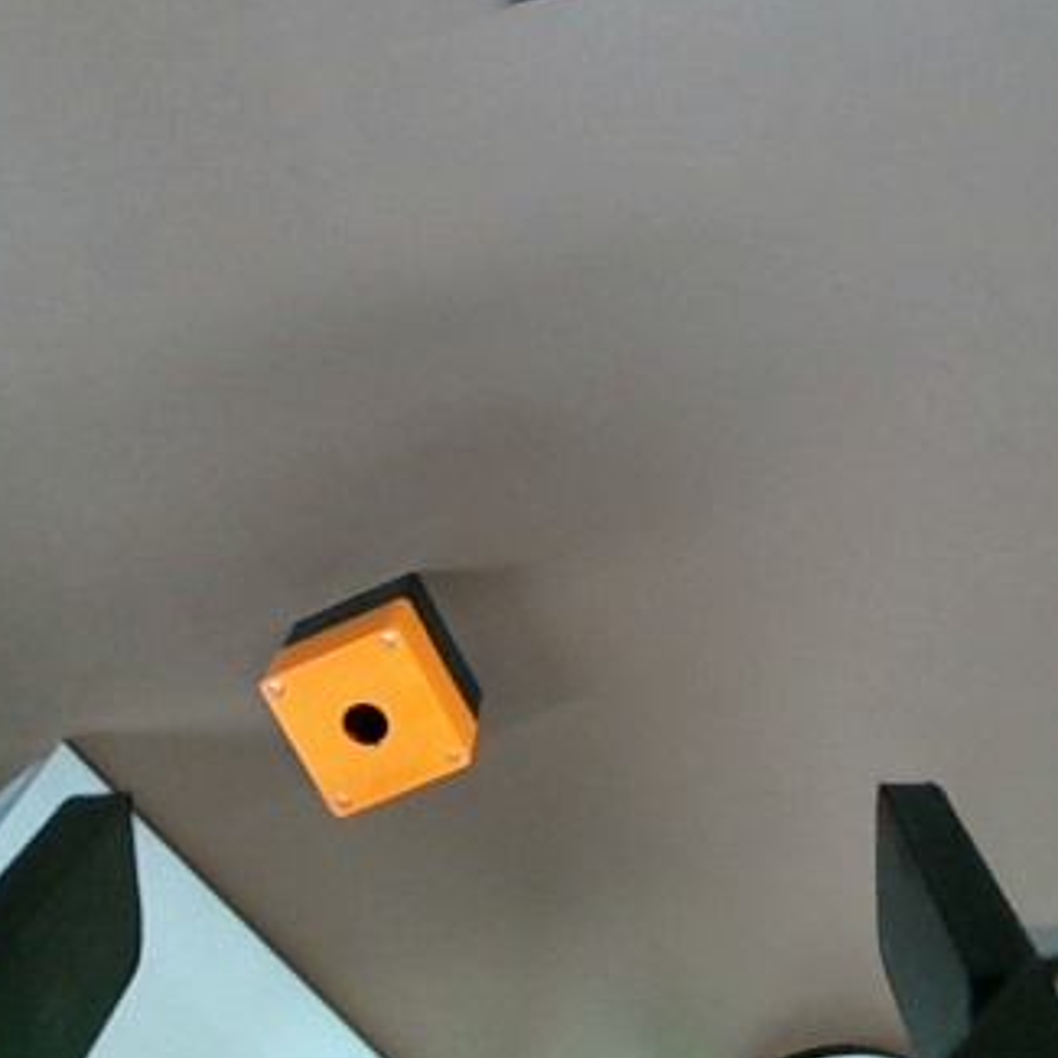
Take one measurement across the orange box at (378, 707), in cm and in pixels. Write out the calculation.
Real size ≈ 9.2 cm
Edge pixels: (330, 610), (417, 785)
Size in pixels = √((417 - 330)² + (785 - 610)²) = 195 px
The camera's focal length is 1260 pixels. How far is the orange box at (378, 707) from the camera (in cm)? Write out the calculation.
Depth = focal length · real size / size in pixels = 1260 · 9.2 / 195 = 59.4 cm
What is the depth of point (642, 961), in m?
0.673
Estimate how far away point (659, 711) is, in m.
0.637
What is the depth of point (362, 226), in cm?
58.1
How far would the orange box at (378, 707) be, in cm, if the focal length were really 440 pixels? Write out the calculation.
Depth = focal length · real size / size in pixels = 440 · 9.2 / 195 = 20.8 cm
